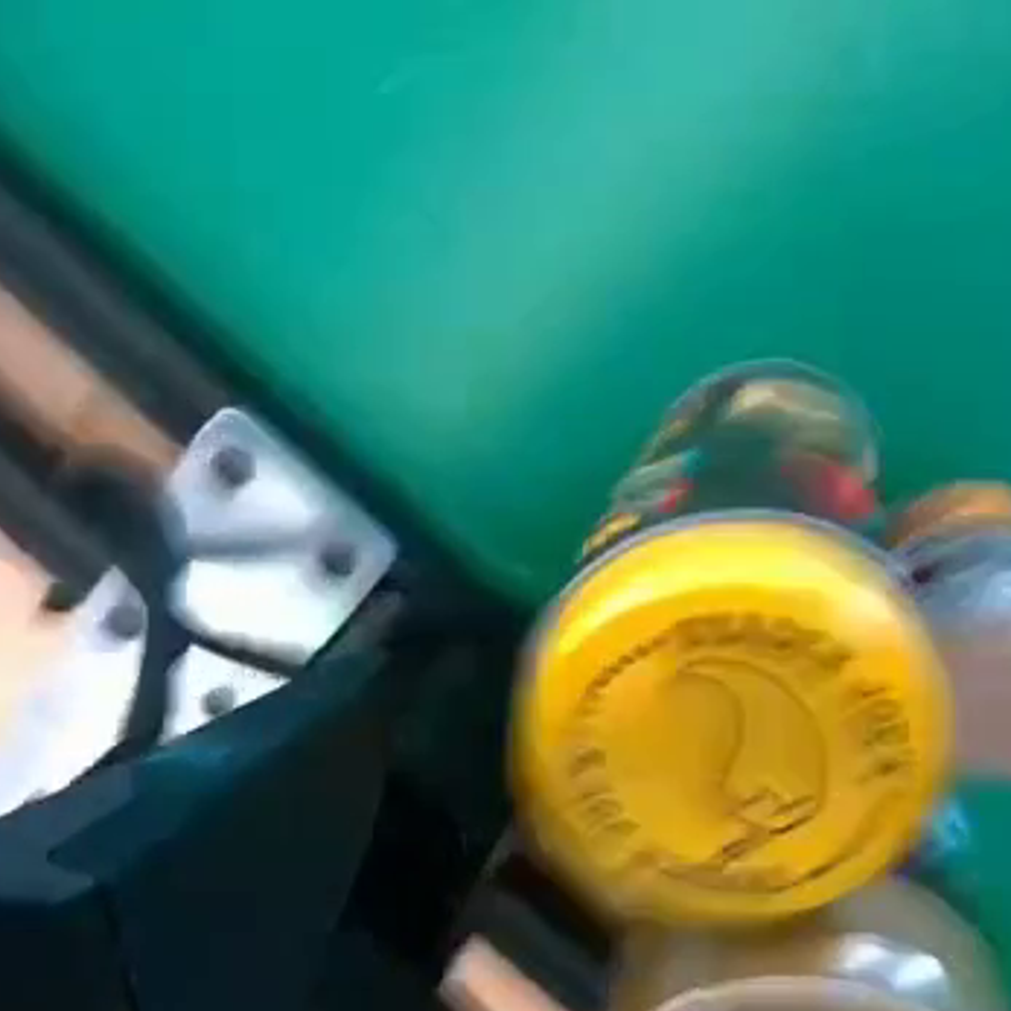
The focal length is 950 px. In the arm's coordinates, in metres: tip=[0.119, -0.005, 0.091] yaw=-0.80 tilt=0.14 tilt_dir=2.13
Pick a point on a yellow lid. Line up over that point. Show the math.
Yellow lid: at (732, 694)
Spot straight below the gripper: (701, 698)
Error right in the picture: about 0.004 m
Error up in the picture: about 0.001 m
Picture right, in the arm's axes = (cos(yaw), sin(yaw)) = (cos(-0.80), sin(-0.80)) = (0.697, -0.717)
Picture up, in the arm's axes = (-sin(yaw), cos(yaw)) = (0.717, 0.697)
Move = error right * picture right + error up * picture up = 0.004 * (0.697, -0.717) + 0.001 * (0.717, 0.697) = (0.004, -0.002) m
Goal = tip + move = (0.119, -0.005) + (0.004, -0.002) = (0.123, -0.007) m
Length of the move = sqrt(0.004^2 + (-0.002)^2) = 0.004 m
Lined up before moving (within 0.02 m)? 0.004 < 0.02, so yes
